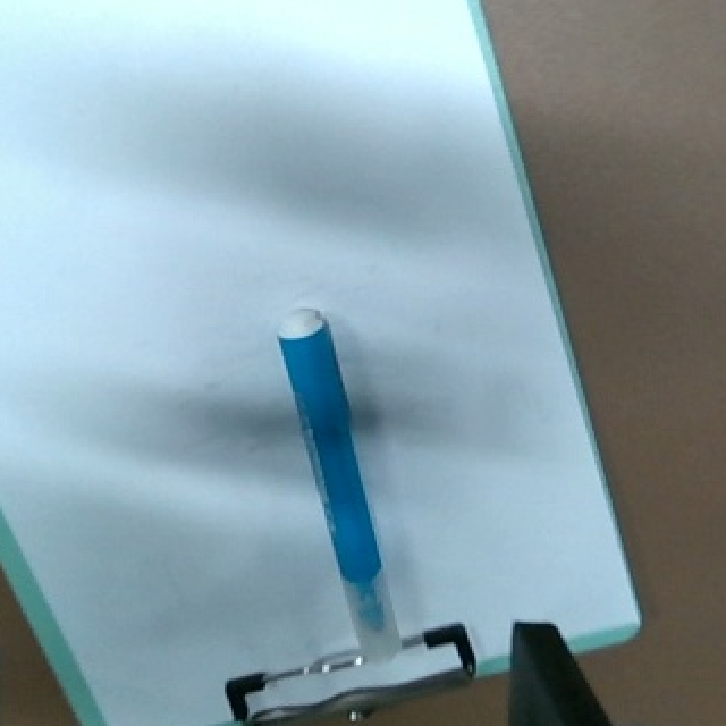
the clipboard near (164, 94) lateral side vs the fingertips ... left
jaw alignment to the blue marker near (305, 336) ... 0.8cm to the right, then 4.1cm up
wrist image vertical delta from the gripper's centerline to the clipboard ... 11.8cm up
